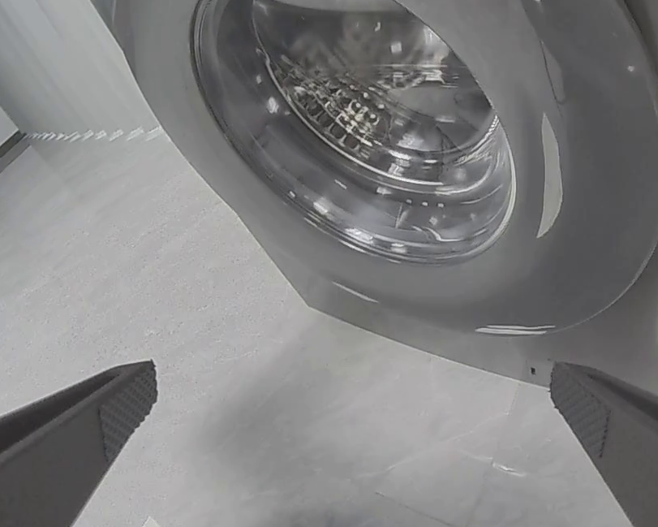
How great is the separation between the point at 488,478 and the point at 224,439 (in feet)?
1.44

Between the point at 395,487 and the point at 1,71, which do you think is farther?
the point at 1,71

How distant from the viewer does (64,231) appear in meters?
1.58

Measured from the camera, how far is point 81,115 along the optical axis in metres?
2.10

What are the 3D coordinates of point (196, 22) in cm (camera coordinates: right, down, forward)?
(-12.1, -20.9, 32.5)

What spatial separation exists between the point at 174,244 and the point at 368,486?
2.803 feet

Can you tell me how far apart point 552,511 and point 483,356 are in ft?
0.74

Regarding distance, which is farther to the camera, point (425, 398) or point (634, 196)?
point (425, 398)

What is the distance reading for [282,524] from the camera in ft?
2.01

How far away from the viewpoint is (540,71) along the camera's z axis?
20.8 cm

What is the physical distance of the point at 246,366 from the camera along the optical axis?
82.6 centimetres

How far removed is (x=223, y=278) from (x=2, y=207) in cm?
217.1

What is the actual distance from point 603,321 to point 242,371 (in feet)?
2.10

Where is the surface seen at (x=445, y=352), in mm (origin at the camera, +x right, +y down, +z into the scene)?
(174, 139, 643)

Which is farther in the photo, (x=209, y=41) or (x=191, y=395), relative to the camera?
(x=191, y=395)

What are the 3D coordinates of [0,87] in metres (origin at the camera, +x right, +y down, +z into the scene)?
(-2.518, -1.176, 2.513)

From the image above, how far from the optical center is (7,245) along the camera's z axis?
1.78 m

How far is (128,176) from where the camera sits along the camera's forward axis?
1.65m

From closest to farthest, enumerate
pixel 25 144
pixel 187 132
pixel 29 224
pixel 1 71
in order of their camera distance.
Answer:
pixel 187 132 < pixel 29 224 < pixel 1 71 < pixel 25 144

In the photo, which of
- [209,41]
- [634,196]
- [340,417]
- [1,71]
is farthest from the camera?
[1,71]

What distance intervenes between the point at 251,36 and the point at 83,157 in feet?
7.23

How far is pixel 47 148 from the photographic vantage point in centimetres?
263.3

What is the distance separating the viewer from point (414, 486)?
577 mm
